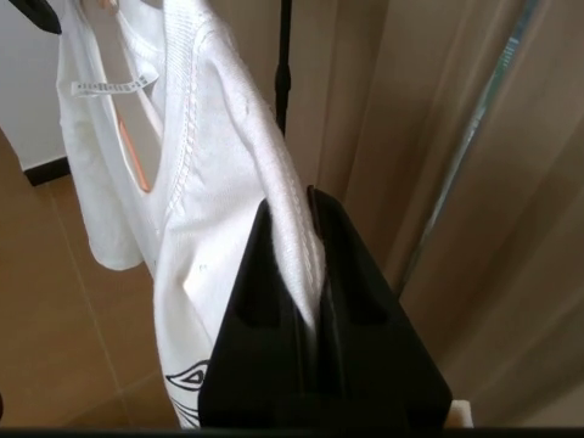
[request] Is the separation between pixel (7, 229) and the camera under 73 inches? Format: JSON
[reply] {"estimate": true}
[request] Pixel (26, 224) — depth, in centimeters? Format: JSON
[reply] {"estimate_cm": 147.8}
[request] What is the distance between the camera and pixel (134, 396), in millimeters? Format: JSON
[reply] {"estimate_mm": 1072}
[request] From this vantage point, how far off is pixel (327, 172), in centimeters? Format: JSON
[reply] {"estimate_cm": 119.1}
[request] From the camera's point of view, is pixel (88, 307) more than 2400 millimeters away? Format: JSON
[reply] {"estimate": false}
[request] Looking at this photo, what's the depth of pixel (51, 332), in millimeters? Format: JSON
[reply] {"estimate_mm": 1180}
